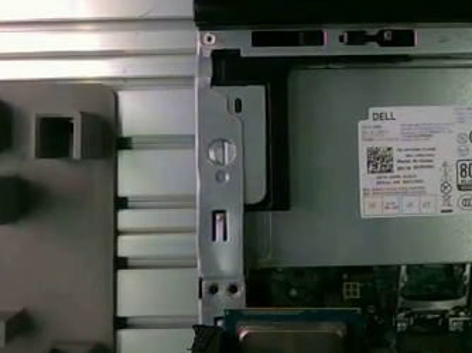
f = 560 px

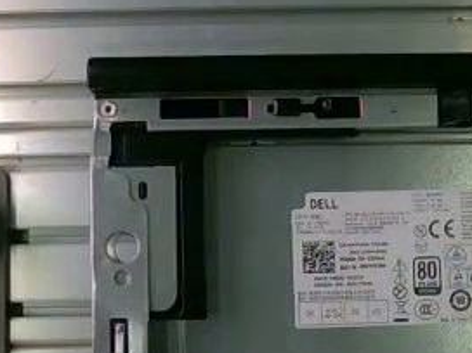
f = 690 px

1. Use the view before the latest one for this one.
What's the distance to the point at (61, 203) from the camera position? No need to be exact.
377 millimetres.
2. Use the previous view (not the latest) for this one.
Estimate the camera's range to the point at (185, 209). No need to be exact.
379 millimetres.
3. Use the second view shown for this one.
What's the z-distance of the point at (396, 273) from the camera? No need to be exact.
217 millimetres.
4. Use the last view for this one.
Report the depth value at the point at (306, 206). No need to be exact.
218 millimetres.
